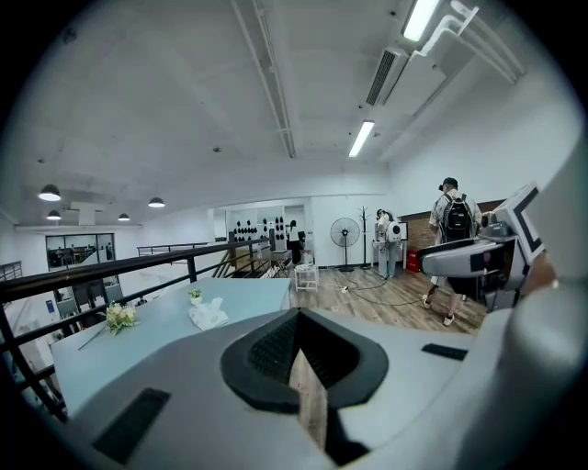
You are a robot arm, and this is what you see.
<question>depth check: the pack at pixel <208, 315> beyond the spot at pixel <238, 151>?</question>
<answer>no</answer>
